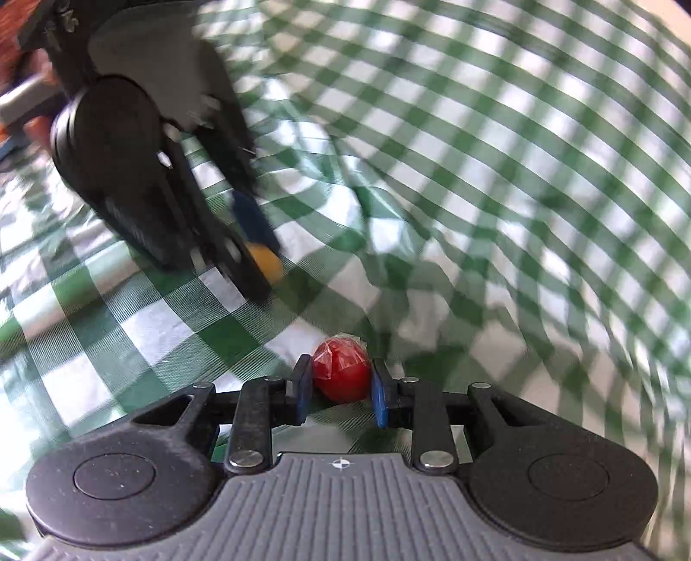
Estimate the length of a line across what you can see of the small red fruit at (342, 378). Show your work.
True size ≈ 2.8 cm
Edges: (334, 336), (347, 403)
Size in pixels = sqrt((347 - 334)^2 + (403 - 336)^2) = 68 px
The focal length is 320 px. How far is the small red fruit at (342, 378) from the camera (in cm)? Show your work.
Distance = focal length * true size / size in pixels = 320 * 2.8 / 68 = 13.2 cm
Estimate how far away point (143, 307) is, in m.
0.156
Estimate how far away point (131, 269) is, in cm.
16.5
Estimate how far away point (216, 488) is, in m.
0.047
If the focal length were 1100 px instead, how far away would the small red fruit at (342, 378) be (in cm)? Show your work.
Distance = focal length * true size / size in pixels = 1100 * 2.8 / 68 = 45.3 cm
